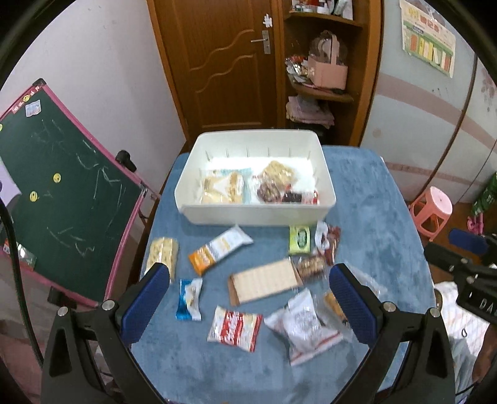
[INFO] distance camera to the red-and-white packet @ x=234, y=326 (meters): 0.28
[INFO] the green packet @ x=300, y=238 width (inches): 2
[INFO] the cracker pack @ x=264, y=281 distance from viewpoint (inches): 13
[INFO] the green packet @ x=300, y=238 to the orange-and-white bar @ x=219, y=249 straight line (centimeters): 16
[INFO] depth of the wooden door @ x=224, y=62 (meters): 1.10
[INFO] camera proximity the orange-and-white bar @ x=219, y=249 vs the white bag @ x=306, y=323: white bag
